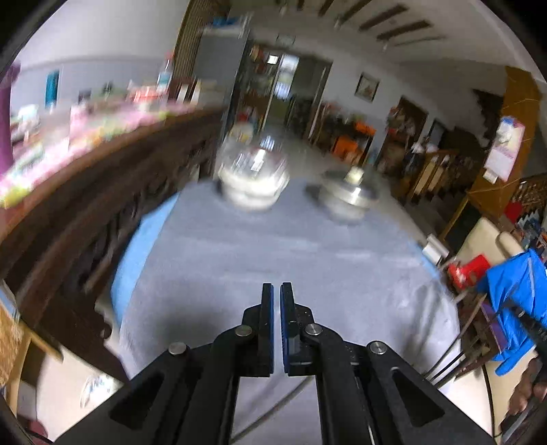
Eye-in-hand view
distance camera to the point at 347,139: 3.84 meters.
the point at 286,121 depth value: 4.37 meters.
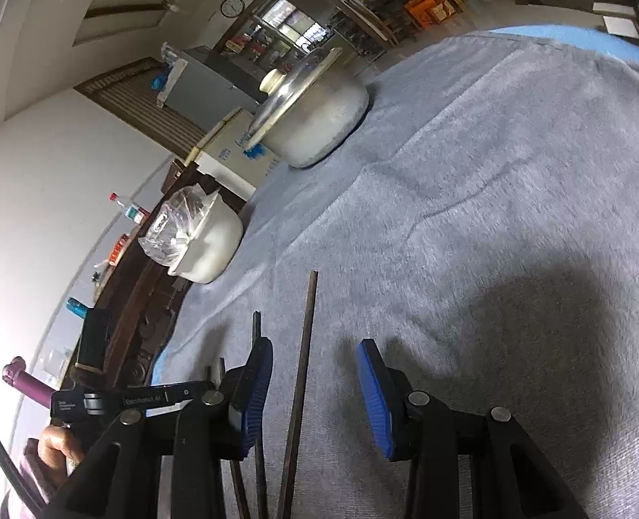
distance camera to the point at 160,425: 0.06 meters.
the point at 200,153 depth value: 1.53 meters.
